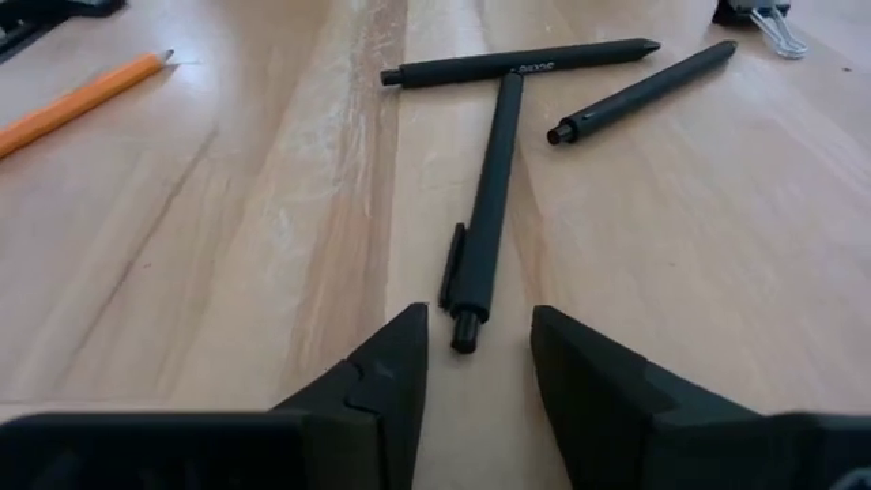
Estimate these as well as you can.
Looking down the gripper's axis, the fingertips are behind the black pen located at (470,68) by four inches.
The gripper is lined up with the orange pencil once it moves six inches to the left and two inches up.
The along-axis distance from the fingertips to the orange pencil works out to three inches.
